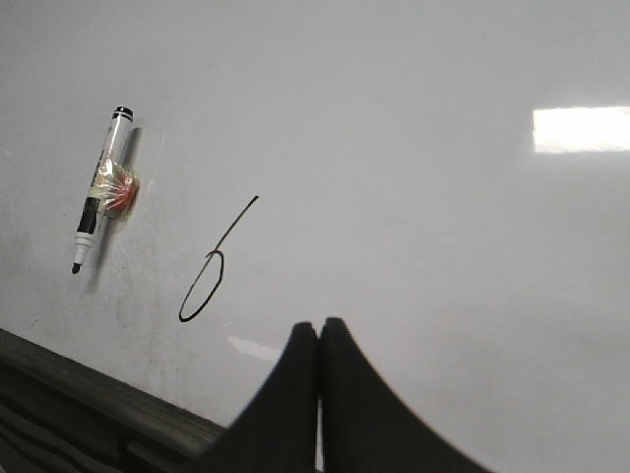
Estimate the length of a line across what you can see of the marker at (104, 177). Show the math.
True size ≈ 14.0 cm
Endpoints: (75, 273), (125, 108)
Size in the image = √((125 - 75)² + (273 - 108)²) = 172 px
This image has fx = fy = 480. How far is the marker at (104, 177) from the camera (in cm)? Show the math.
Depth = focal length · true size / size in the image = 480 · 14.0 / 172 = 39.1 cm
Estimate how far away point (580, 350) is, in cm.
19.9
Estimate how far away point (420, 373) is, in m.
0.229
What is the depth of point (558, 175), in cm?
22.5
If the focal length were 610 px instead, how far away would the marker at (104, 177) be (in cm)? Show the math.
Depth = focal length · true size / size in the image = 610 · 14.0 / 172 = 49.7 cm
